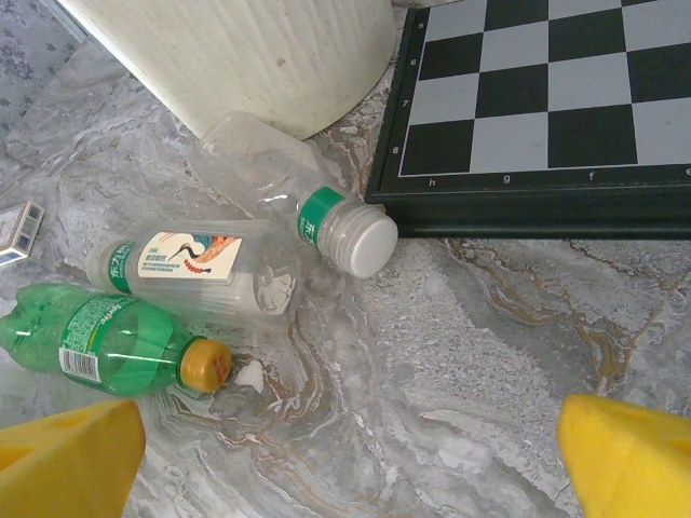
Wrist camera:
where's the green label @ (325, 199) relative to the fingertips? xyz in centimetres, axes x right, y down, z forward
(-1.4, -7.1, 15.5)
